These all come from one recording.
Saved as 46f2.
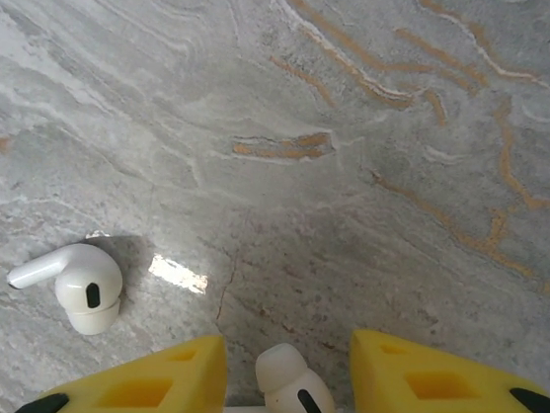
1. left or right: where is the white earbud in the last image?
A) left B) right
A) left
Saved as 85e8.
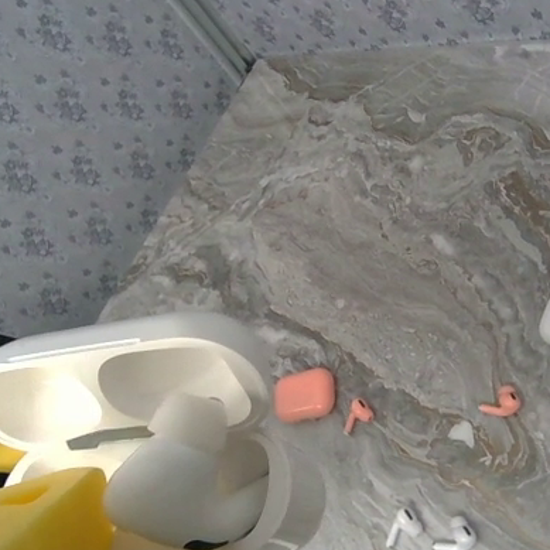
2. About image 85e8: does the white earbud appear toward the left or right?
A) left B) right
B) right
